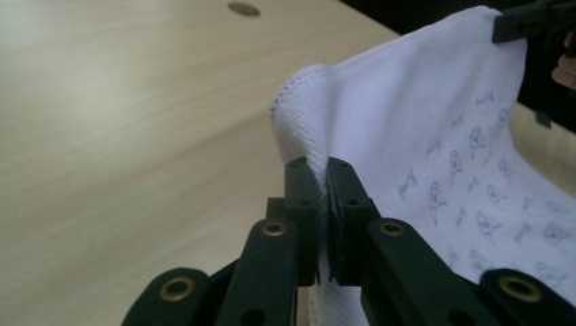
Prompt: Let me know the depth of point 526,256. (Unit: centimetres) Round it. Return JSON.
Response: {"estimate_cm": 24}

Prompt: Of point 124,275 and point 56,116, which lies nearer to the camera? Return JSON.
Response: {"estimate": "point 124,275"}

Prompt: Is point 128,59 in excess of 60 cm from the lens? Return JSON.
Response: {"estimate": false}

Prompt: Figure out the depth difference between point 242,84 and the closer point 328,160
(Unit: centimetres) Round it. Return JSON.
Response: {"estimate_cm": 19}

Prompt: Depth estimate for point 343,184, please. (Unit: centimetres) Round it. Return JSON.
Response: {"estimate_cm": 9}

